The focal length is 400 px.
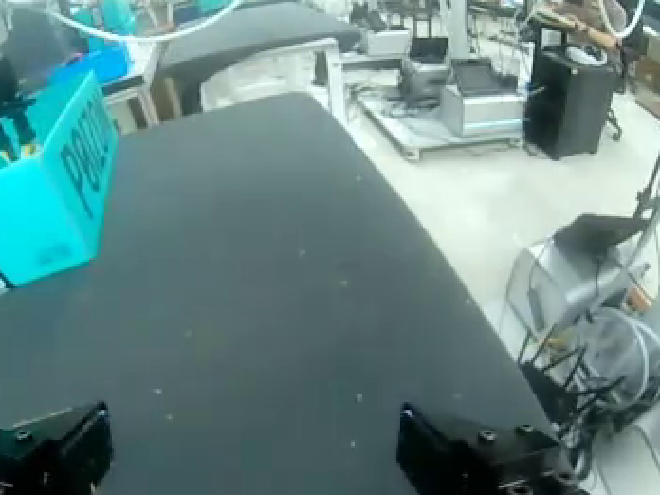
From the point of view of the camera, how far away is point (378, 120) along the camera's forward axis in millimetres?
2149

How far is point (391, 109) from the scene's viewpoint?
2220 mm

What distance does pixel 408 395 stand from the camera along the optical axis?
29.3 centimetres

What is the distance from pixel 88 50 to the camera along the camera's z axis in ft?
4.949

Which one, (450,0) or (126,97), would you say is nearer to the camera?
(126,97)

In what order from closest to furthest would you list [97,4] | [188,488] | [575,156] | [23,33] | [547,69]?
[188,488] < [23,33] < [97,4] < [547,69] < [575,156]

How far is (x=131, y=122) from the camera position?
133.1 cm

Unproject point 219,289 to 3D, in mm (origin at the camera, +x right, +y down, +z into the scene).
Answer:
(-110, 41, 387)

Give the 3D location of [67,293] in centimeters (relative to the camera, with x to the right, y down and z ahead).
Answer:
(-30.1, 5.1, 39.0)

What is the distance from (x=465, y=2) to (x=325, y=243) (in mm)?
1978

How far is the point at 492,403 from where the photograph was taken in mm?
282

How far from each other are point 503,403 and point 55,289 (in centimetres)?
48.7

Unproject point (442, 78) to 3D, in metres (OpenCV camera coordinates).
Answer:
(0.695, -0.980, 2.153)

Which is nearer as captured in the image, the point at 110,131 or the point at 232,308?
the point at 232,308

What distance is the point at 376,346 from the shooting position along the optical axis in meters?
0.329

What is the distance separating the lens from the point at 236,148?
1.997 ft

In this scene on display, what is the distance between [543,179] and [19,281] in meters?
2.090

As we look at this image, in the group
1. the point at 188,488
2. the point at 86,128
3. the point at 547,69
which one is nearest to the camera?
the point at 188,488

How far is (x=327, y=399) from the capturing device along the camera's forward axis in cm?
29.4

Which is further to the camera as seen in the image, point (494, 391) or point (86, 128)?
point (86, 128)

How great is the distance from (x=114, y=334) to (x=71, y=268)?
14.7cm

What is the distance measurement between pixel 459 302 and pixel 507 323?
876 millimetres

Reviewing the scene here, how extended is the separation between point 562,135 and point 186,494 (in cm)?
225.5
